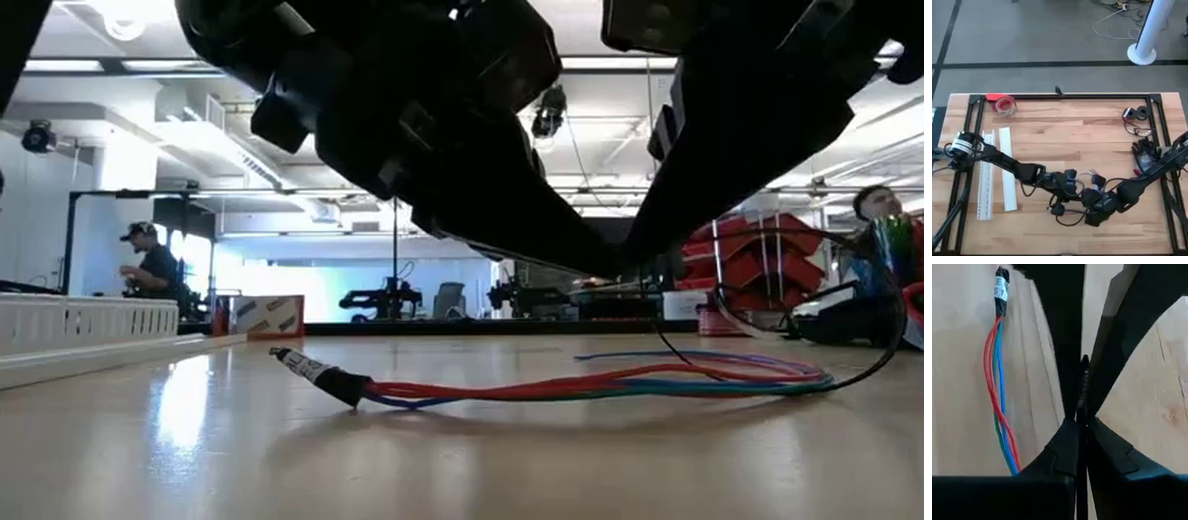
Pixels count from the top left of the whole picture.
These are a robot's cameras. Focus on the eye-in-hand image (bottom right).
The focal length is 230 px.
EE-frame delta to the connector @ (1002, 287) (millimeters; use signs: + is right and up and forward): [-61, +69, +103]
